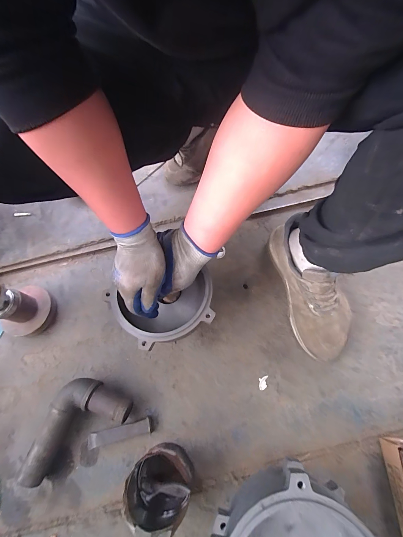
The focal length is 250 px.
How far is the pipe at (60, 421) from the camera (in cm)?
49.3
